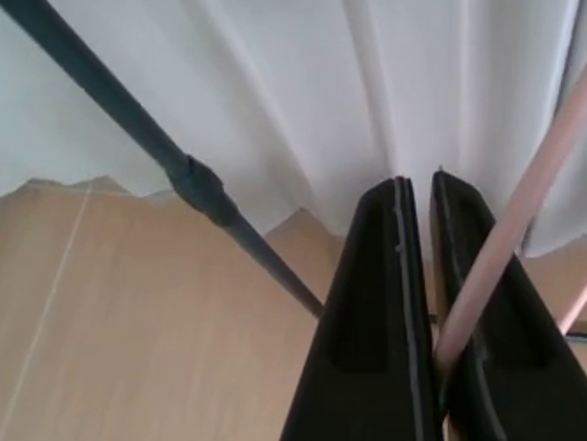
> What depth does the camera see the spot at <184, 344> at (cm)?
Depth: 135 cm.
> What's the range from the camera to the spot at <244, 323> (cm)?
Roughly 133 cm.
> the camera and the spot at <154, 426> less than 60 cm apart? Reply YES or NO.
NO
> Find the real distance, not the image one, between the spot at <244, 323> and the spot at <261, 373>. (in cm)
roughly 12 cm
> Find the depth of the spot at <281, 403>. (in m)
The depth is 1.22 m.
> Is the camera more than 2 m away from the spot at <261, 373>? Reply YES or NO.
NO
